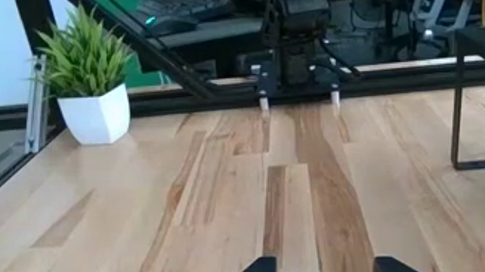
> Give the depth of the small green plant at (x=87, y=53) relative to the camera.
Somewhere near 58.2 centimeters.
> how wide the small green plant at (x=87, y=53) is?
About 10.1 centimeters.
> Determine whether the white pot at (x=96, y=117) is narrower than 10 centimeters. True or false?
True
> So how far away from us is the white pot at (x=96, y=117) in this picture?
Estimated at 61.9 centimeters.
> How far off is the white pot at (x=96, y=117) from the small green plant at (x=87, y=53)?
About 8.0 centimeters apart.
